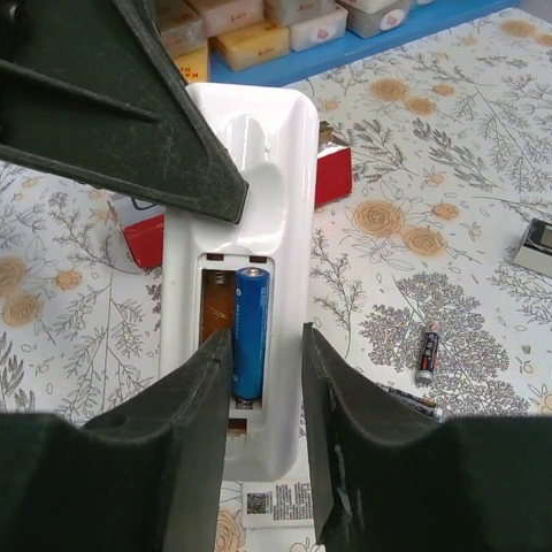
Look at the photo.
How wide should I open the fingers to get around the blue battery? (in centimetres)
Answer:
About 1.0cm
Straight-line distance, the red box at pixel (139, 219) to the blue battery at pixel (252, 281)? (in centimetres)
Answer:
About 20.5cm
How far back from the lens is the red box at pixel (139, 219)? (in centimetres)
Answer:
About 31.7cm
